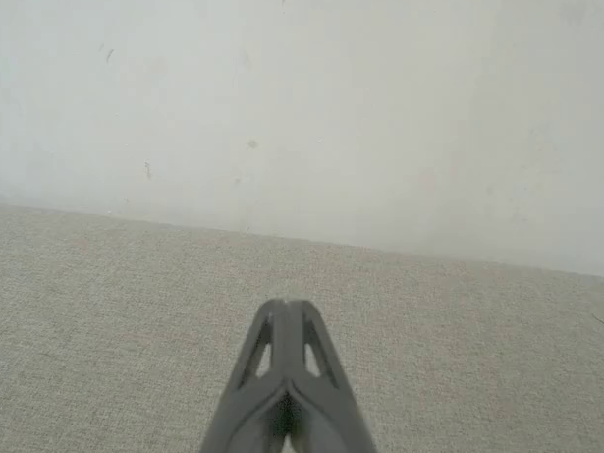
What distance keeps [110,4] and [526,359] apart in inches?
19.15

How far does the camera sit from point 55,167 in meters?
0.584

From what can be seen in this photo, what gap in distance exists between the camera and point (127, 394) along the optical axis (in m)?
0.263

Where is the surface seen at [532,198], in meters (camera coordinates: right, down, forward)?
(0.252, -0.031, 0.540)

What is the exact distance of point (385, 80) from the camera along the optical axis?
492 millimetres

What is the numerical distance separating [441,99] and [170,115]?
287 millimetres

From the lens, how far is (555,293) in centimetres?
42.0

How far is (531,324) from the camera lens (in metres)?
0.371

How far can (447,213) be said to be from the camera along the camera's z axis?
1.842ft

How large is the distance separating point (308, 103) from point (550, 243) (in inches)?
12.64

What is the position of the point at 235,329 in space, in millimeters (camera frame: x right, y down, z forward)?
(-45, 69, 321)

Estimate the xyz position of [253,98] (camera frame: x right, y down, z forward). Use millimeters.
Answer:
(-52, -133, 515)

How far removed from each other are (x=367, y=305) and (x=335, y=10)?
27.9cm

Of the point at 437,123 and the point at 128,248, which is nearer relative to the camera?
the point at 128,248

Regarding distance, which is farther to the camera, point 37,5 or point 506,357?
point 37,5

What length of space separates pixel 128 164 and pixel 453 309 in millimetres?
401

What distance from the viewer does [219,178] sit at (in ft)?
1.866

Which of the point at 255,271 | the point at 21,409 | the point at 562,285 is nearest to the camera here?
the point at 21,409

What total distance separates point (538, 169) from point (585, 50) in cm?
12.2

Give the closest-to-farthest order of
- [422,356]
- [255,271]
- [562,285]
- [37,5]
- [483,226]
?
1. [422,356]
2. [255,271]
3. [562,285]
4. [37,5]
5. [483,226]

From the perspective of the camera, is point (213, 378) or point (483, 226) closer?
point (213, 378)

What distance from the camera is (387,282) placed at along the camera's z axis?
400mm

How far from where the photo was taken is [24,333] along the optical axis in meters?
0.296
